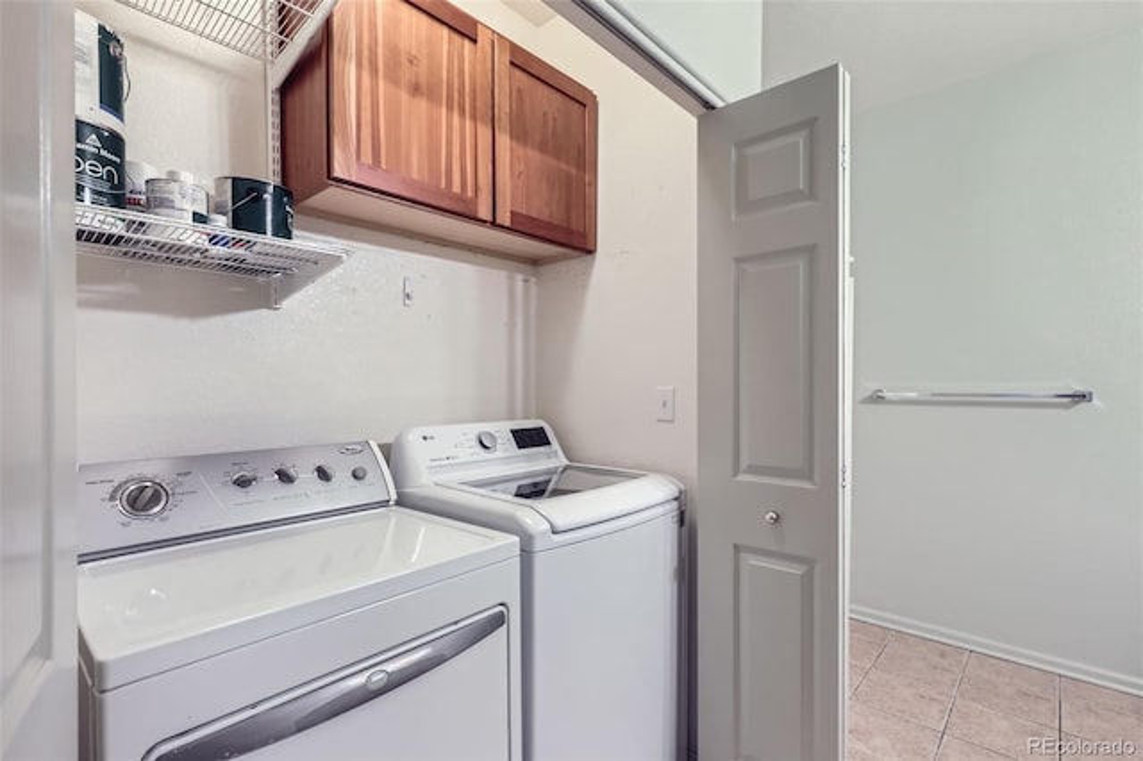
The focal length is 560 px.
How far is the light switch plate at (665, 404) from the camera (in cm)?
177.3
